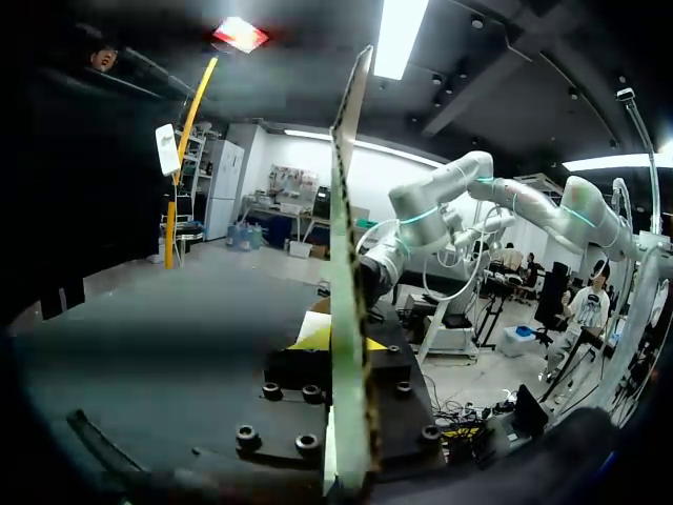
Find the distance between pixel (411, 149) and the camera. Measure in feet.

14.2

How much more depth does pixel (216, 157) have than pixel (242, 328) (feet)?

9.7

Looking at this photo, what's the depth of pixel (422, 115) (feet)?

12.2

Work out how far pixel (238, 204) is from pixel (216, 157). Measure in feet.

4.0

Depth check: is pixel (238, 204) in front of pixel (455, 227) from the camera's point of view?

Nope.

